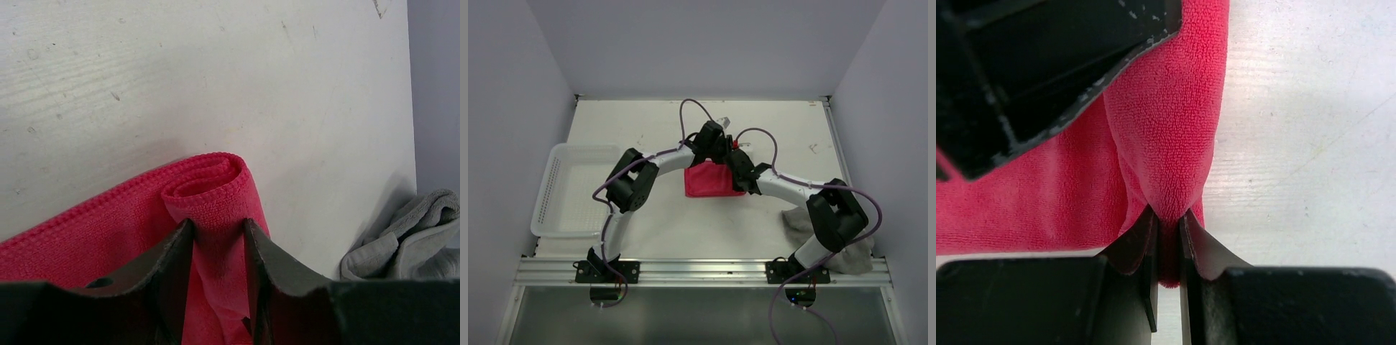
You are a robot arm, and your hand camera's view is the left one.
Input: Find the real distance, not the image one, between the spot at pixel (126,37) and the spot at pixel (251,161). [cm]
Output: 12.1 cm
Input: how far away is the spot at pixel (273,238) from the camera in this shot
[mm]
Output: 252 mm
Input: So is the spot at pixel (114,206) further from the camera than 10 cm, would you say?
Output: yes
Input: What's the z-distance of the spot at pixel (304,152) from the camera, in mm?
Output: 268 mm
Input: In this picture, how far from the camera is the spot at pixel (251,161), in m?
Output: 0.224 m
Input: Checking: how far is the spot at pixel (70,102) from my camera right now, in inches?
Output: 5.5 in
